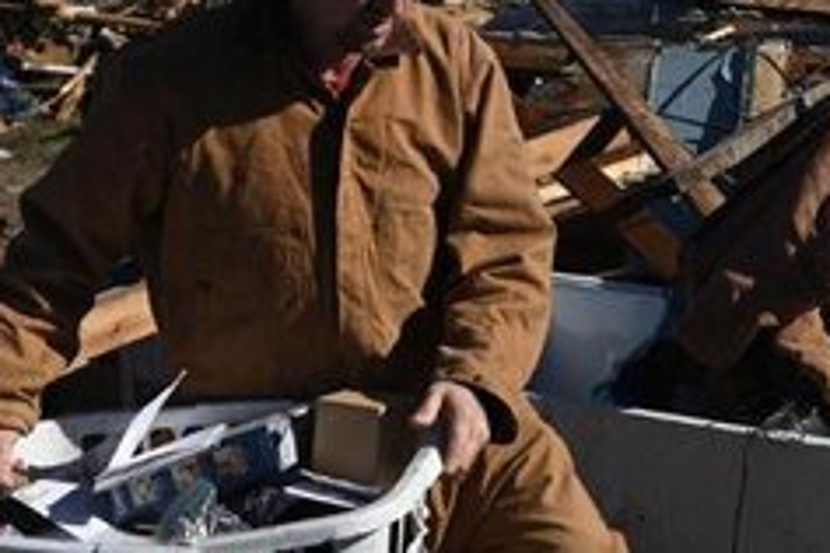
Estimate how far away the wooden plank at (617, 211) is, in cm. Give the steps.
Edge pixels: (560, 254), (680, 254)
Real size: about 29.2 cm
Apparent size = 680 - 560 = 120 px
Focal length: about 2040 px
Depth = focal length * real size / apparent size = 2040 * 29.2 / 120 = 496.4 cm
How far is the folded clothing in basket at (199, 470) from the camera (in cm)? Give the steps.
Edge pixels: (97, 504), (299, 459)
Real size: about 26.9 cm
Apparent size = sqrt((299 - 97)^2 + (504 - 459)^2) = 207 px
Depth = focal length * real size / apparent size = 2040 * 26.9 / 207 = 265.1 cm
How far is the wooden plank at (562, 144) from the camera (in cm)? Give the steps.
Edge pixels: (523, 148), (601, 119)
Real size: about 21.6 cm
Apparent size = sqrt((601 - 523)^2 + (148 - 119)^2) = 83 px
Depth = focal length * real size / apparent size = 2040 * 21.6 / 83 = 530.9 cm
